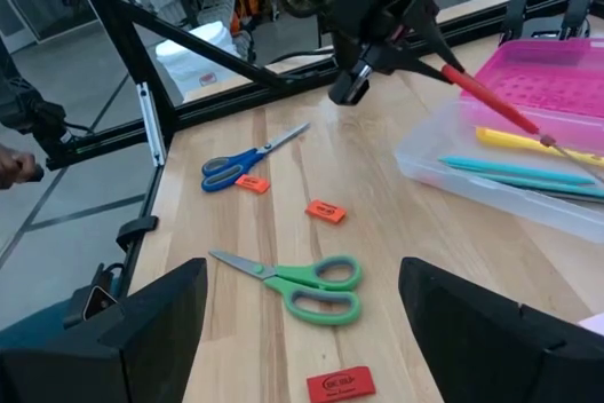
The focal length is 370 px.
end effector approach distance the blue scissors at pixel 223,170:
432 mm
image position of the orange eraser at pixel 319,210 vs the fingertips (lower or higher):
higher
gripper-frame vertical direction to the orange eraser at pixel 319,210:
down
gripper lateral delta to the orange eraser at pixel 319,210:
right 49 mm
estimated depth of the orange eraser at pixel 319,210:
428 mm
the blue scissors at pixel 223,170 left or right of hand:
left
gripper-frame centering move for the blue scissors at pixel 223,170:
left 76 mm; down 83 mm
